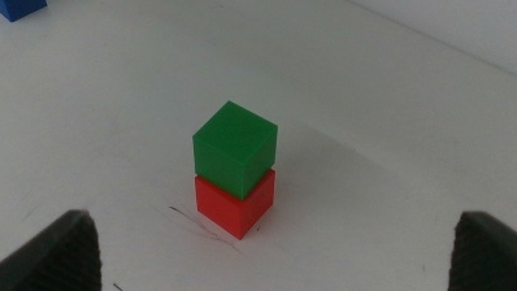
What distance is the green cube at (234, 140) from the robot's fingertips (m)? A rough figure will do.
roughly 0.33 m
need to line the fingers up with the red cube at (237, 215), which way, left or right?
left
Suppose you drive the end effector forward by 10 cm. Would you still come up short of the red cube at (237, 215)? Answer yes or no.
yes
